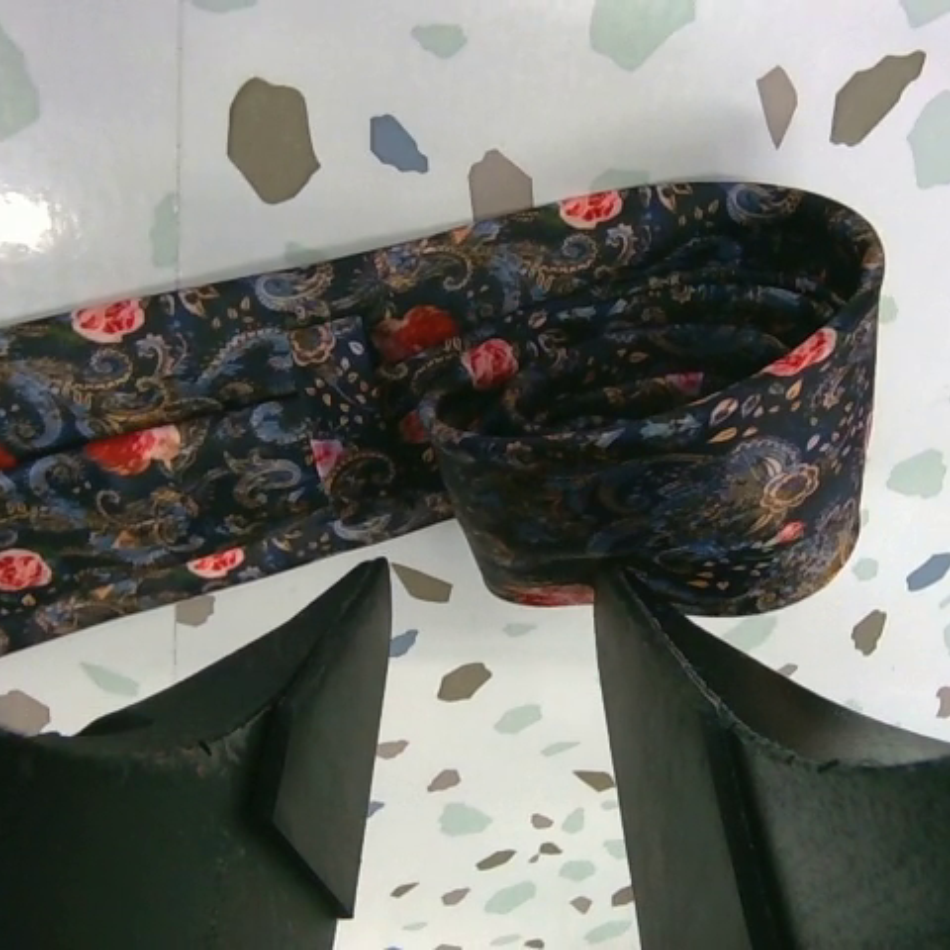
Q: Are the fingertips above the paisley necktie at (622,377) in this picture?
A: no
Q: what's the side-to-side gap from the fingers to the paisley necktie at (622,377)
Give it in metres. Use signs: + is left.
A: -0.026
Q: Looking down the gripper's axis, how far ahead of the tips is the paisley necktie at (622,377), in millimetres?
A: 33
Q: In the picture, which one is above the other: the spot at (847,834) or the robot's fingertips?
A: the robot's fingertips
